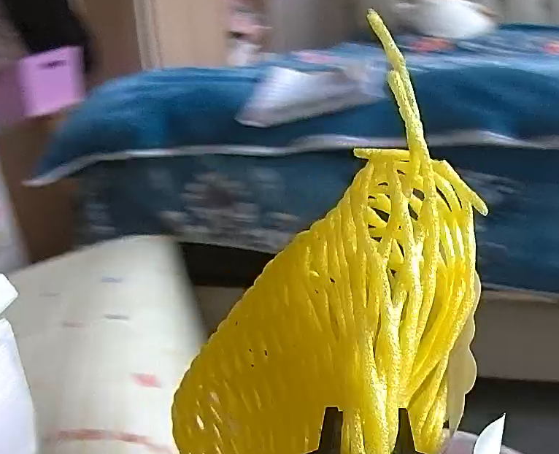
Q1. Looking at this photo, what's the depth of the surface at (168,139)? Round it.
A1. about 58 centimeters

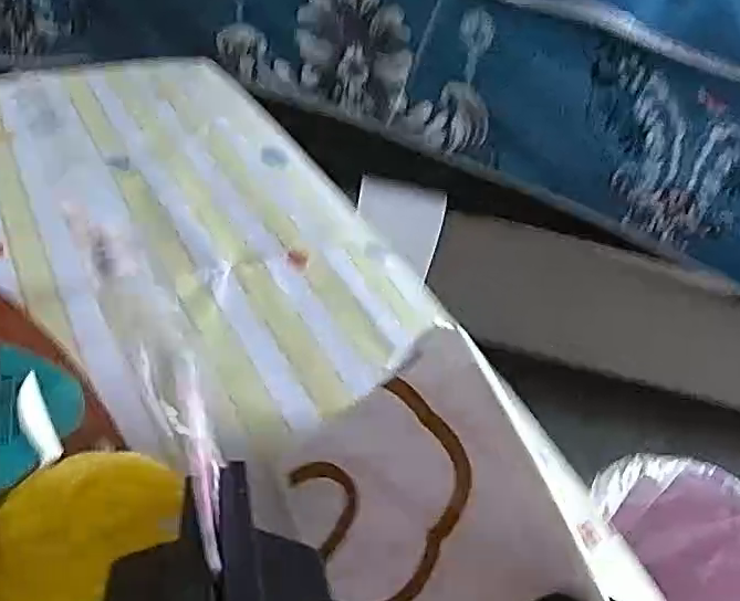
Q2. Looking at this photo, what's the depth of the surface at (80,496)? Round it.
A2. about 12 centimeters

